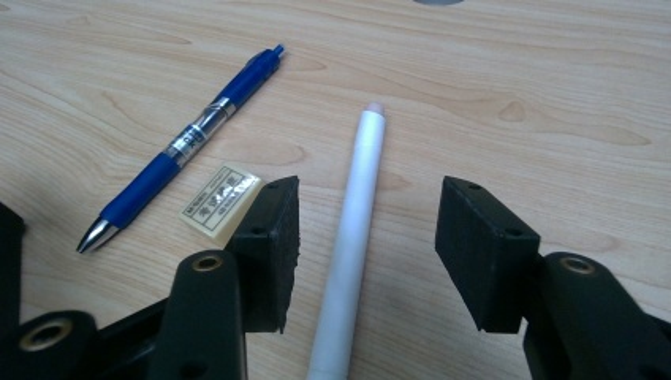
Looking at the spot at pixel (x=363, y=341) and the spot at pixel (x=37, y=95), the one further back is the spot at pixel (x=37, y=95).
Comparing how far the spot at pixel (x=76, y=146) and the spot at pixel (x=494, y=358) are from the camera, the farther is the spot at pixel (x=76, y=146).
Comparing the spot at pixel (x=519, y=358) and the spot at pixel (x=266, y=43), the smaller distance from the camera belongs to the spot at pixel (x=519, y=358).
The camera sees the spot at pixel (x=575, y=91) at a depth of seventeen centimetres.
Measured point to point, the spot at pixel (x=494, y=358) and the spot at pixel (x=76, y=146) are twenty-two centimetres apart.
